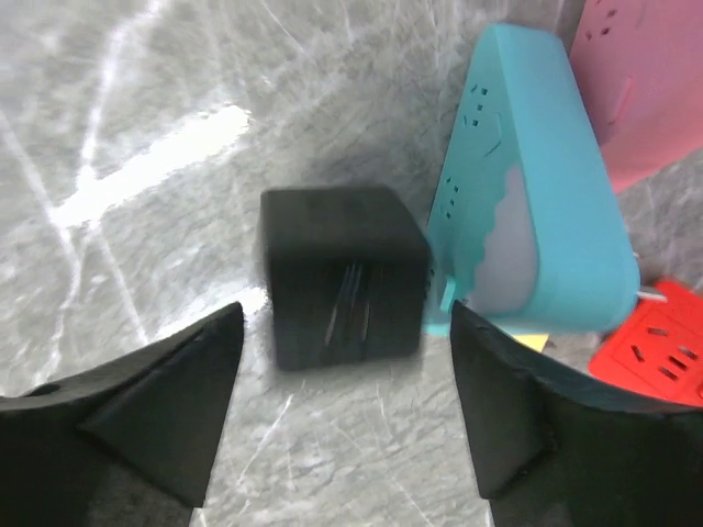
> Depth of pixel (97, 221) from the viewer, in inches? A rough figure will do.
9
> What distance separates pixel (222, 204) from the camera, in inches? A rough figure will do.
9
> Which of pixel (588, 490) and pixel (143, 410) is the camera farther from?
pixel (143, 410)
